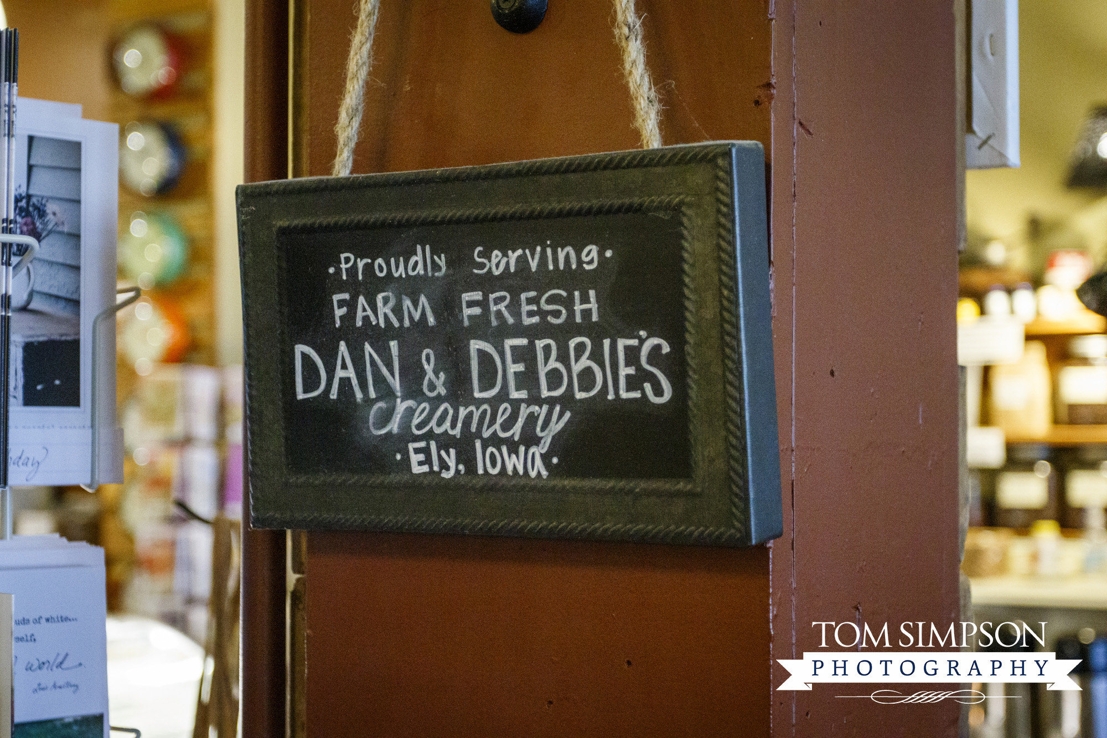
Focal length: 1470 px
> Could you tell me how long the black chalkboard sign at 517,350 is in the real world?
290 millimeters
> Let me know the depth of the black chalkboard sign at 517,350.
815 millimeters
